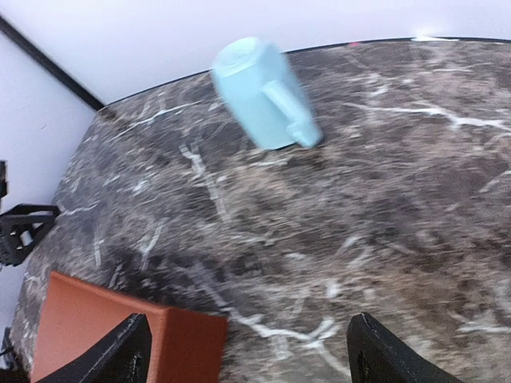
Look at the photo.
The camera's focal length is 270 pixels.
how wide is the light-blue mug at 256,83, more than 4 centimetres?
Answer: yep
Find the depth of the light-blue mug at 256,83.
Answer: 235 millimetres
